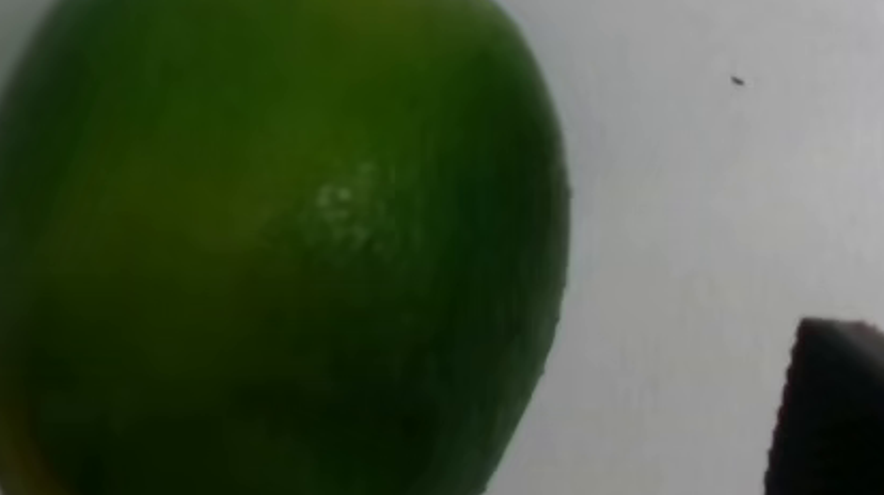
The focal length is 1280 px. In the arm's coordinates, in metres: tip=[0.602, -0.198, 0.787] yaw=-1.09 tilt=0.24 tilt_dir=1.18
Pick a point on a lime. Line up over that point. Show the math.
Lime: pixel (265, 248)
Where the gripper would land: (303, 433)
Gap right in the picture ≈ -0.003 m
Gap up in the picture ≈ 0.018 m
Picture right, in the arm's axes = (cos(yaw), sin(yaw)) = (cos(-1.09), sin(-1.09)) = (0.462, -0.887)
Picture up, in the arm's axes = (-sin(yaw), cos(yaw)) = (0.887, 0.462)
Move = gap right × picture right + gap up × picture up = -0.003 × (0.462, -0.887) + 0.018 × (0.887, 0.462) = (0.015, 0.011) m
New position = tip + move = (0.602, -0.198) + (0.015, 0.011) = (0.617, -0.187) m
Distance to move = √(0.015² + 0.011²) = 0.019 m
Lined up before the move (within 0.02 m)? 0.019 < 0.02, so yes
